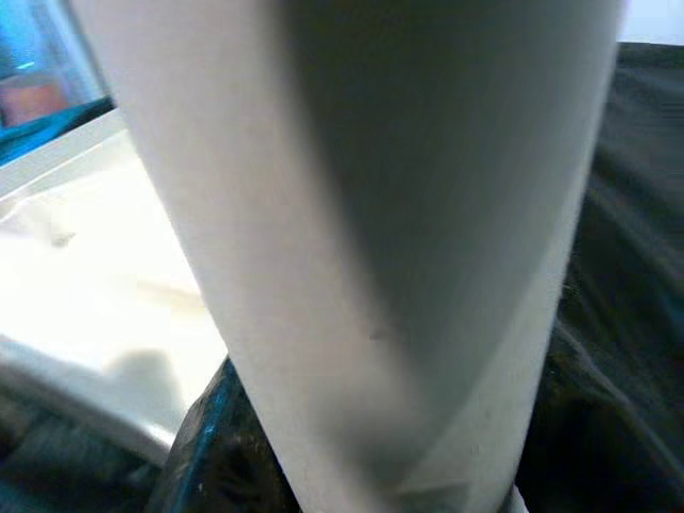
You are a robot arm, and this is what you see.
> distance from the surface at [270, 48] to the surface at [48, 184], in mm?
298
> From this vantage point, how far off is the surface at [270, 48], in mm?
42
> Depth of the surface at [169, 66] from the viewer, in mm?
45
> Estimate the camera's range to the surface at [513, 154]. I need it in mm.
47
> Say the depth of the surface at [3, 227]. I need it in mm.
244
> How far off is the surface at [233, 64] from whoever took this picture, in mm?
43
